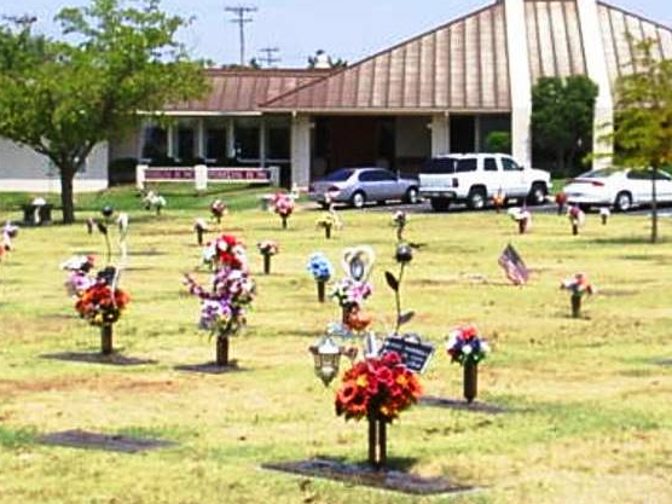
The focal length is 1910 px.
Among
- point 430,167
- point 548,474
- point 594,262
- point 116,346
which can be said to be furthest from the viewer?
point 430,167

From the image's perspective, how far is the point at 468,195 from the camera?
52055 mm

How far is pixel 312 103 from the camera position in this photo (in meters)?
64.0

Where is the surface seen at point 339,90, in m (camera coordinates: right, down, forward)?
(0.10, -5.49, 64.65)

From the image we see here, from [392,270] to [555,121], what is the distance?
110ft

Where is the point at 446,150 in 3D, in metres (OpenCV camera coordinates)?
(3.82, -3.51, 66.02)

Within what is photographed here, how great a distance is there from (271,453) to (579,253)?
70.7 ft

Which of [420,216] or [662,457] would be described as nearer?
[662,457]

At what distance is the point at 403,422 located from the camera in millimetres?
14283

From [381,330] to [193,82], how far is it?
3133cm

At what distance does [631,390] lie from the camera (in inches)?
638

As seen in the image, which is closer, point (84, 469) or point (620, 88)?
point (84, 469)

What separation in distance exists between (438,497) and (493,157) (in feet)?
138

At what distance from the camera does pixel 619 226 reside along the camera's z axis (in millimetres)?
42721

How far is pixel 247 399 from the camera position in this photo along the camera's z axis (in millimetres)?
15798

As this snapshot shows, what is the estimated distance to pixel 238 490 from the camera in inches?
458

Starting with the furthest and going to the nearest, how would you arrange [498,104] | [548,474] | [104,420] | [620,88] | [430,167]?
[498,104], [430,167], [620,88], [104,420], [548,474]

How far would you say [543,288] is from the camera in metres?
26.4

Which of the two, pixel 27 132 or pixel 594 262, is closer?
pixel 594 262

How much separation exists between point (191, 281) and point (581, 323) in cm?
467

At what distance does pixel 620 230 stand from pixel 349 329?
2568 cm

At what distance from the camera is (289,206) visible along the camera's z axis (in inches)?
1723

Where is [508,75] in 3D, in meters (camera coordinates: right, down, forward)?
(5.90, -6.05, 65.49)
